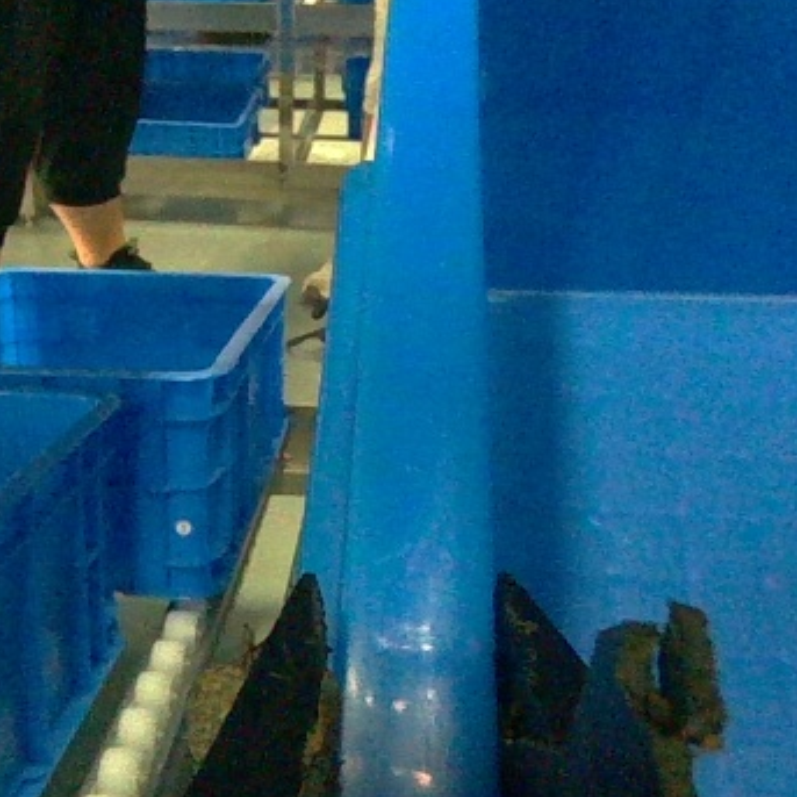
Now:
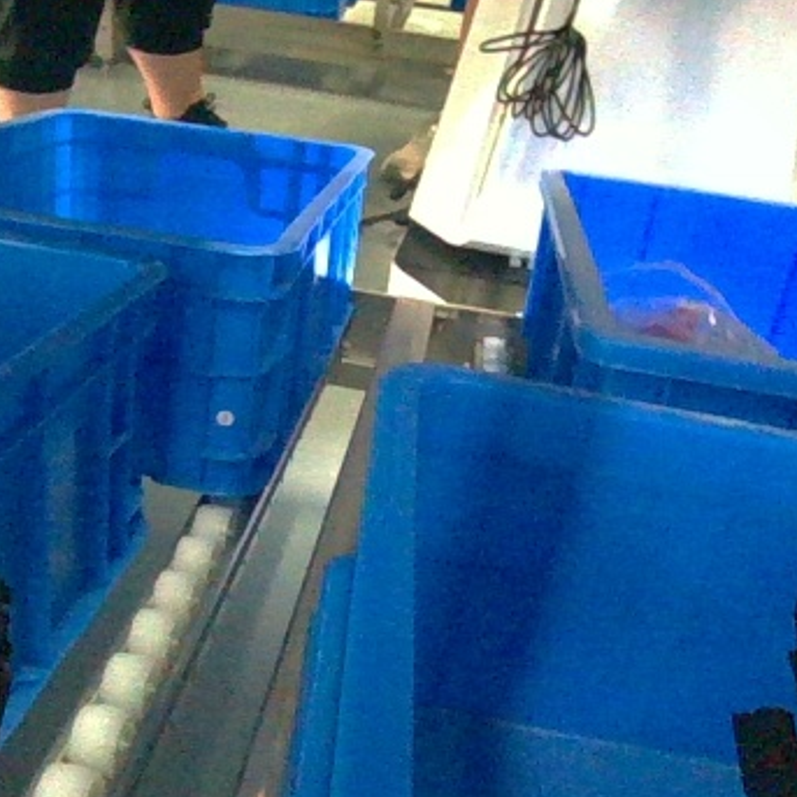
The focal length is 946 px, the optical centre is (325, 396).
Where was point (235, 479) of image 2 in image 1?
[198, 583]
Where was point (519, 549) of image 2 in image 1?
hidden
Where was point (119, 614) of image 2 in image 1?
[107, 714]
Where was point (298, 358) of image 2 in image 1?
[243, 469]
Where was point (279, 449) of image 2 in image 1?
[235, 553]
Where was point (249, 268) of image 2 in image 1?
[191, 391]
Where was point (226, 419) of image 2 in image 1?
[184, 529]
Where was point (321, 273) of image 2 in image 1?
[256, 390]
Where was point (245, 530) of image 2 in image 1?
[211, 630]
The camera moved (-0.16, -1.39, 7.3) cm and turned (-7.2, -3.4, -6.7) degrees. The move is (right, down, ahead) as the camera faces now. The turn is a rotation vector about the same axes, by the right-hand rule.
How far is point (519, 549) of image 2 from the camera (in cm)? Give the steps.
Same point in image 1: hidden, so can't triangulate
Depth ≈ 38.8 cm
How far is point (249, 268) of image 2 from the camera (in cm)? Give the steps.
Same point in image 1: (191, 391)
Lens distortion: small
With the camera's turn undone = (191, 391) rotated by (7.2, 3.4, 6.7) degrees = (255, 260)
Disparity in y = 260 - 268 = -8 px, too small to triangulate
Depth ≈ 53.3 cm
